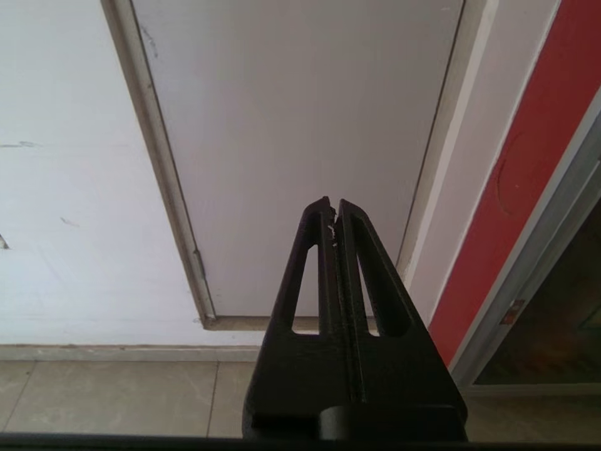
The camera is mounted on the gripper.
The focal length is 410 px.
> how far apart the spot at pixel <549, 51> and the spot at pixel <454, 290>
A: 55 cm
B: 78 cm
A
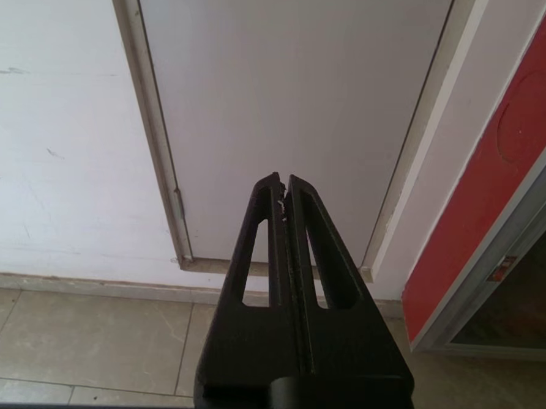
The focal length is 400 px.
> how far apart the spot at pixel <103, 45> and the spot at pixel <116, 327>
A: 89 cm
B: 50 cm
A
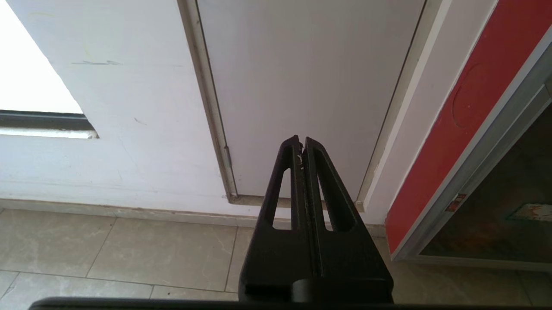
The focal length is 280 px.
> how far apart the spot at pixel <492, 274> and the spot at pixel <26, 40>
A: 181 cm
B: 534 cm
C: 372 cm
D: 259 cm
A
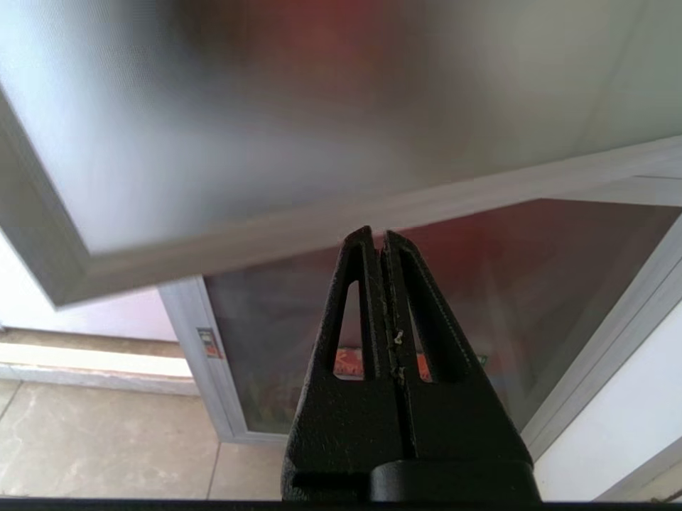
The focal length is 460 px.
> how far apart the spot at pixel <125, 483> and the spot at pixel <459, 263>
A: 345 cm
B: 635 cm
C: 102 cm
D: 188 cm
C
